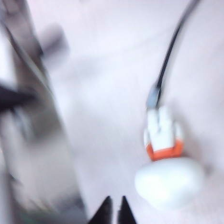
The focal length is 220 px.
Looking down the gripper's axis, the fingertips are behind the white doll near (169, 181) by 5.8 centimetres.
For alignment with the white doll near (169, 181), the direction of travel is right.
